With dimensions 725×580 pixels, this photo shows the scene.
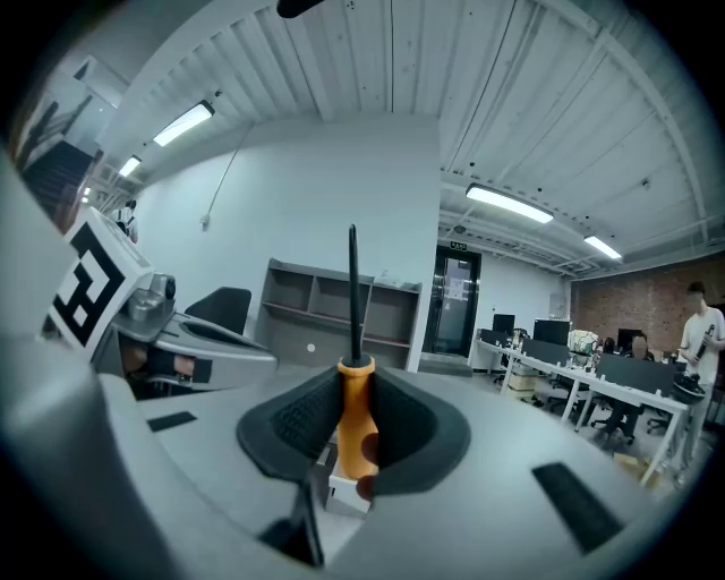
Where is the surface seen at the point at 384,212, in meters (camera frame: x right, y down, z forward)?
(0.150, -0.473, 1.021)

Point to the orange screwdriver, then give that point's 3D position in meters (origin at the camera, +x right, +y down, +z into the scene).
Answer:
(359, 427), at (-0.001, 0.094, 0.095)

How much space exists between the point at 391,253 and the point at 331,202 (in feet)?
1.749

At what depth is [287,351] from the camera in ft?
3.339

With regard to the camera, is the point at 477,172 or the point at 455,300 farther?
the point at 455,300

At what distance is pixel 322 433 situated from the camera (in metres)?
0.076

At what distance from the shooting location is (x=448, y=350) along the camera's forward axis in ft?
11.181

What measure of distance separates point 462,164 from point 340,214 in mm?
1720

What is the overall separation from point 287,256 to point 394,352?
0.903 meters

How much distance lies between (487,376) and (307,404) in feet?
13.991

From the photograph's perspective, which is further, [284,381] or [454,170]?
[454,170]

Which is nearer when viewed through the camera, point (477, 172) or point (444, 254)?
point (477, 172)

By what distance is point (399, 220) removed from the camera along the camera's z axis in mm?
1008

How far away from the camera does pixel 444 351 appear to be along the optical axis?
341.2 cm

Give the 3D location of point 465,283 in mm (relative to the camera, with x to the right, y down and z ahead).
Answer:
(2338, -78, 3487)

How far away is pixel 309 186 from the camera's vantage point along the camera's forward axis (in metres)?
1.100

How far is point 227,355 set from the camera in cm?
9.9

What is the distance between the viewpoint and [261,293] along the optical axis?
929 mm
